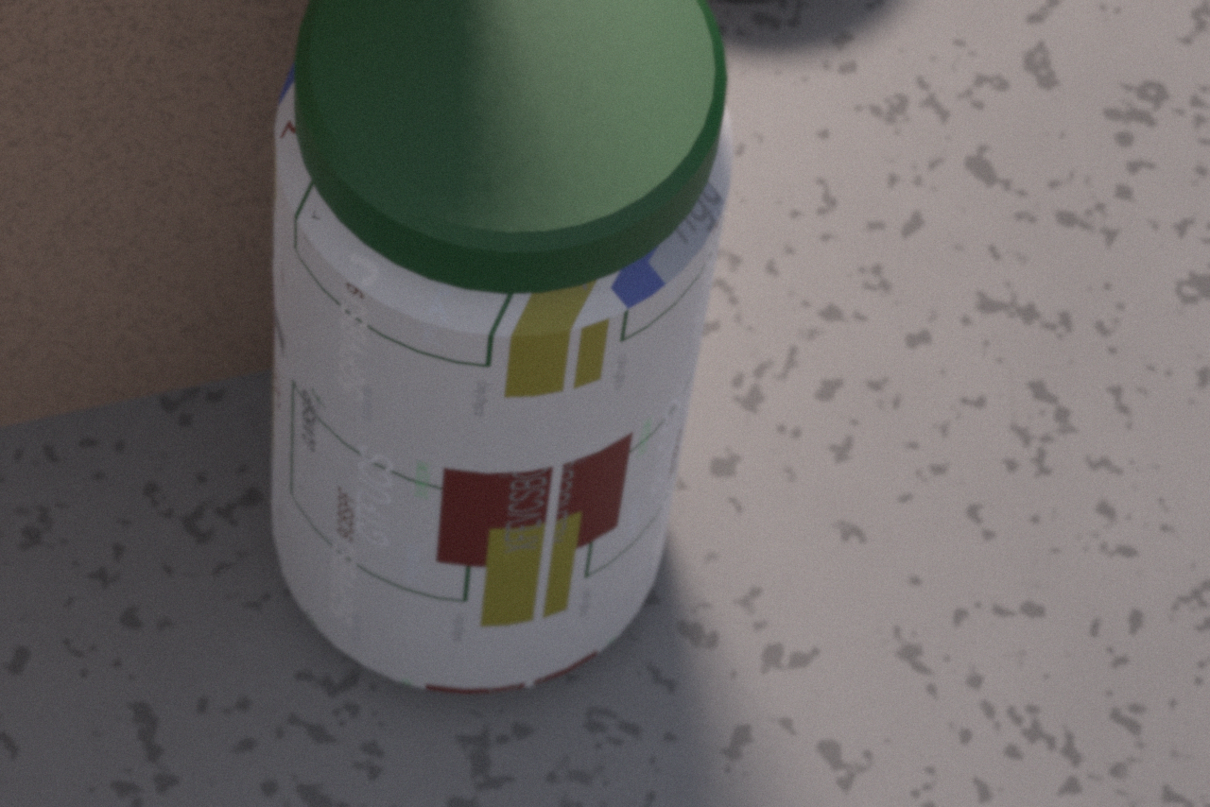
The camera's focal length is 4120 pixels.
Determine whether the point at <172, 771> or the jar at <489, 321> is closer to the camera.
The jar at <489, 321>.

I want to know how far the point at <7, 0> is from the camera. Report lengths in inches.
23.4 inches.

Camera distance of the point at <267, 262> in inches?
26.7 inches.

